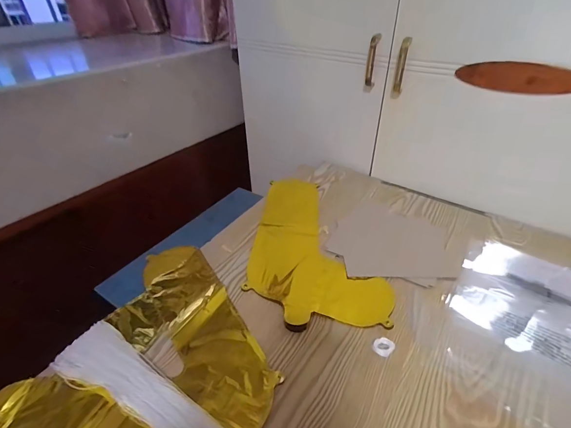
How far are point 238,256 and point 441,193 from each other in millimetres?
505

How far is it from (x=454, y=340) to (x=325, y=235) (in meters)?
0.283

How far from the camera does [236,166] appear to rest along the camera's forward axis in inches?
49.76

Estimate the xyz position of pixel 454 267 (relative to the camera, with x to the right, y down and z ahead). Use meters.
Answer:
(0.312, 0.098, 0.571)

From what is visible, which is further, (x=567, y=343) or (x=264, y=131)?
(x=264, y=131)

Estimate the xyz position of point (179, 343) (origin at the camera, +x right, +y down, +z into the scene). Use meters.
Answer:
(-0.155, 0.188, 0.449)

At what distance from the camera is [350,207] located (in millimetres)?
707

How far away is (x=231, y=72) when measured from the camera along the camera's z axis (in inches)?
48.28

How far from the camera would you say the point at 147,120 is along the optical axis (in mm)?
953

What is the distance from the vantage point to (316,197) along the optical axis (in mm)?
743

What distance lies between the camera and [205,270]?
0.561 m

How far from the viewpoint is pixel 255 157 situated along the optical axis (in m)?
1.070

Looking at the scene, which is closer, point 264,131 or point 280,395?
point 280,395

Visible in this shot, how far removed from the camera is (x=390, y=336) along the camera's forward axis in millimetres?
454

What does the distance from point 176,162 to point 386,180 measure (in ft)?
2.278

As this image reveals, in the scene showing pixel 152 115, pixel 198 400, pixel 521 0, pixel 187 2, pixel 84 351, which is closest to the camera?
pixel 198 400

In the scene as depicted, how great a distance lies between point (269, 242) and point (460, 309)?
0.342 metres

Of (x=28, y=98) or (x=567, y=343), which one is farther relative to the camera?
(x=28, y=98)

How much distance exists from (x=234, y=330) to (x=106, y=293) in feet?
0.932

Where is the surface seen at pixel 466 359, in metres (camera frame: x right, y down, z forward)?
(0.249, 0.201, 0.427)

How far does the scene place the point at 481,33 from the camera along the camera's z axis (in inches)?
24.82

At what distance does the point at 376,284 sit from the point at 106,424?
0.421 meters

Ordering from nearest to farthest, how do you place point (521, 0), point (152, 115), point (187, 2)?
point (521, 0) → point (152, 115) → point (187, 2)
